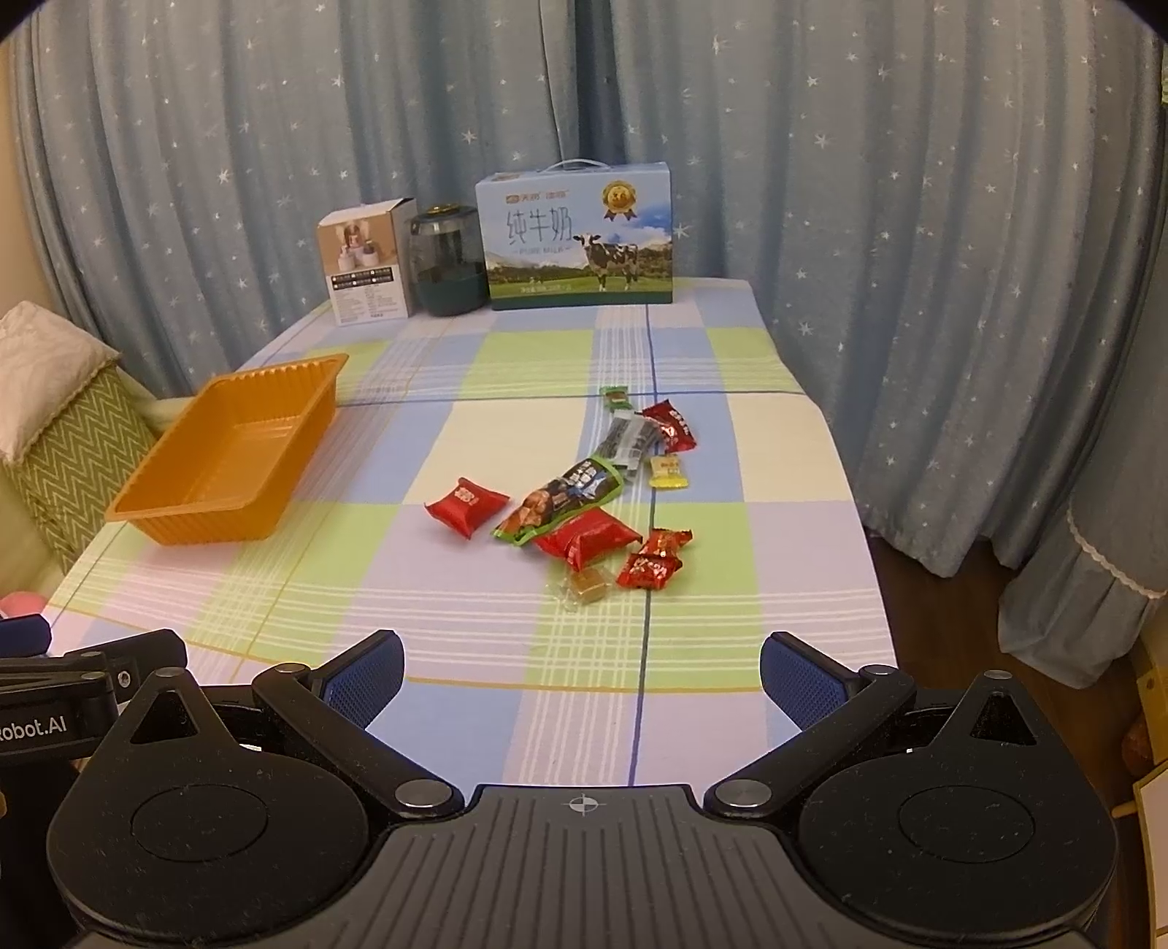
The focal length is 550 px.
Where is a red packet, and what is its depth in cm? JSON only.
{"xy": [468, 506], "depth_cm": 41.6}
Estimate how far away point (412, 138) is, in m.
0.792
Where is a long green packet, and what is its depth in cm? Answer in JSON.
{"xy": [563, 498], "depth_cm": 42.3}
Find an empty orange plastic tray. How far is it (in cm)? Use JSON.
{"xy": [220, 515], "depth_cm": 39.7}
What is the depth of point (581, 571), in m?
0.372
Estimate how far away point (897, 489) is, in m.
1.221
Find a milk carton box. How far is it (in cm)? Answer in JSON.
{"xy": [577, 238], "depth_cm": 70.3}
